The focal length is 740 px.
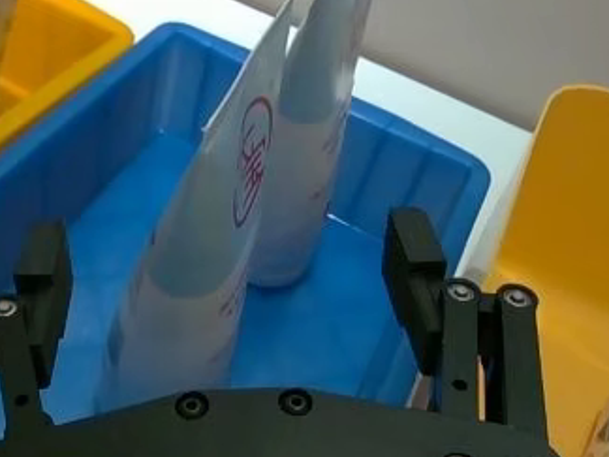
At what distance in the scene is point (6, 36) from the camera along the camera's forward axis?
13.11 inches

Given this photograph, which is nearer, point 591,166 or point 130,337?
point 130,337

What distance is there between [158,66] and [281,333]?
14.2 cm

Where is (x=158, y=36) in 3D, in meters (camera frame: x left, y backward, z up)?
(0.070, -0.346, 0.093)

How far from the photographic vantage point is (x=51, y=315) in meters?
0.15

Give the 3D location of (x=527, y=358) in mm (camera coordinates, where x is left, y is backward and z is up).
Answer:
(-42, -152, -24)

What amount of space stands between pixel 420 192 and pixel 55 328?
231mm

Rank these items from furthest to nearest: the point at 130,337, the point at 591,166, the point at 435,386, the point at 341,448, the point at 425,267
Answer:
the point at 591,166, the point at 130,337, the point at 425,267, the point at 435,386, the point at 341,448

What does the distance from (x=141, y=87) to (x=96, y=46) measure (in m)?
0.03

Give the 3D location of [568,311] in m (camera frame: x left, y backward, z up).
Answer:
(-0.126, -0.384, -0.039)

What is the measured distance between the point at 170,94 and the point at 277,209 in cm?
11.7

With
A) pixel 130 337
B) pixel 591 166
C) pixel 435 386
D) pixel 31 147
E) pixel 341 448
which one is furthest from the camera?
pixel 591 166

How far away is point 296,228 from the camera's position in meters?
0.31

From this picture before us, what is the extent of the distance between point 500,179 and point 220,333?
29.7 cm

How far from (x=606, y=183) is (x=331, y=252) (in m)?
0.13

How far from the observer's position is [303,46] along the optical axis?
236mm

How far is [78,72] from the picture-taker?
307mm

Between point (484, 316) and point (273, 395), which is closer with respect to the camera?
point (273, 395)

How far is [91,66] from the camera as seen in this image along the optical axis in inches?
12.27

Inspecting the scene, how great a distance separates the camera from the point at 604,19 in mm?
437

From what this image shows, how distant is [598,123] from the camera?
327mm

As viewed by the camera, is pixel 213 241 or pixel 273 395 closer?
pixel 273 395

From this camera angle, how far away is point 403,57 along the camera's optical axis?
501 mm
